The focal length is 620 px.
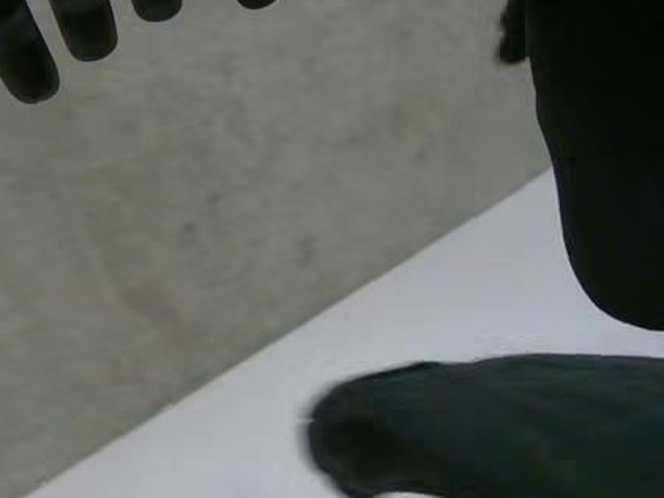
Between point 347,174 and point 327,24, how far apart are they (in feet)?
0.565

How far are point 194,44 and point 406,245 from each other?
0.339 metres

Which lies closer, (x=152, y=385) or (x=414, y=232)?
(x=152, y=385)

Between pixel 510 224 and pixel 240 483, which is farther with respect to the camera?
pixel 510 224

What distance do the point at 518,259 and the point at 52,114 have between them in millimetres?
481

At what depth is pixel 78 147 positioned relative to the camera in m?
0.560

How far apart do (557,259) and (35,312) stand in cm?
50.4

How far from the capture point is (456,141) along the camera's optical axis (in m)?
0.808

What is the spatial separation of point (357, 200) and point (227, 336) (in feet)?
0.717

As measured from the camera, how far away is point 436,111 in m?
0.788

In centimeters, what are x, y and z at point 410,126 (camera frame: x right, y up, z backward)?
(9.5, 15.0, -76.7)

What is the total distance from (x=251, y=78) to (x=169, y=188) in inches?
5.96

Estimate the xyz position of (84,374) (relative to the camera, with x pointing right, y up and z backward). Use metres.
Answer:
(-0.233, -0.118, -0.564)

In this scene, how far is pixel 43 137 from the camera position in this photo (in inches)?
21.36

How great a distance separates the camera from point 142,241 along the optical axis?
23.34 inches

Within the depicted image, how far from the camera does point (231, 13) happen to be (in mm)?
640

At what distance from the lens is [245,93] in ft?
2.132

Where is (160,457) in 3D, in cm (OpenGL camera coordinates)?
(-14.6, -17.8, -51.8)

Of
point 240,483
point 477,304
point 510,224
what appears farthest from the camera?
point 510,224

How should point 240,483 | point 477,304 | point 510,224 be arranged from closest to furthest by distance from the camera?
point 240,483, point 477,304, point 510,224

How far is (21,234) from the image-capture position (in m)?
0.534

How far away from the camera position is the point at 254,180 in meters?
0.657

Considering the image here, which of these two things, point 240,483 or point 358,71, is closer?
point 240,483
